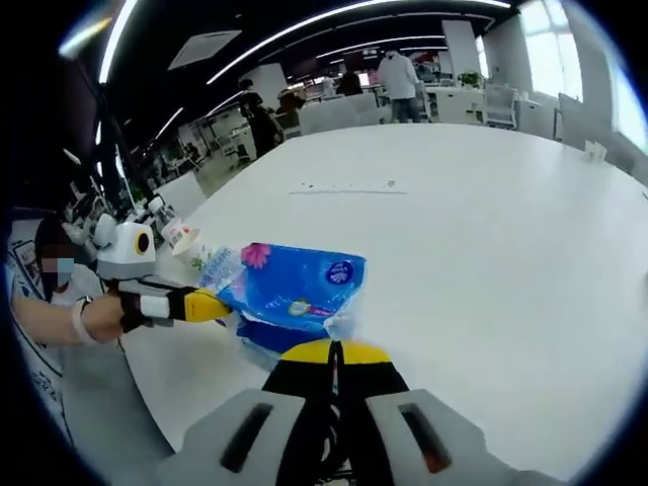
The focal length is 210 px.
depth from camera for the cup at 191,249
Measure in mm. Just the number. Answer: 313
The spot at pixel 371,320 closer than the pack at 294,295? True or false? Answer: false
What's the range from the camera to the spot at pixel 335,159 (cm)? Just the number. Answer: 61.1
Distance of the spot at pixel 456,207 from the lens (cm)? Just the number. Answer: 31.7
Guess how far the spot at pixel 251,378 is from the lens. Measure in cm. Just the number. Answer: 20.1
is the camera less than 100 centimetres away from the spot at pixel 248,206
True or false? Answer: true
